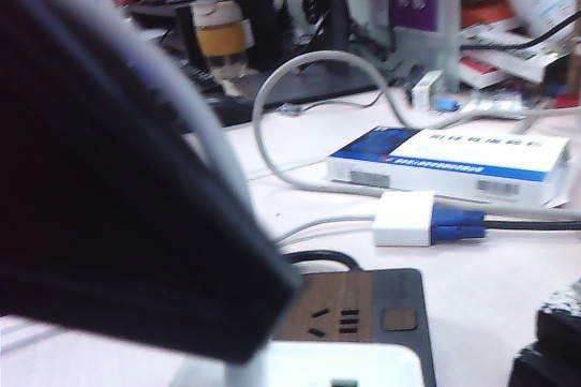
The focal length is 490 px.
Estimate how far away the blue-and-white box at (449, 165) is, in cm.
41.1
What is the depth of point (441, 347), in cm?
25.2
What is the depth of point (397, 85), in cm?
75.3
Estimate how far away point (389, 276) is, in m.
0.25
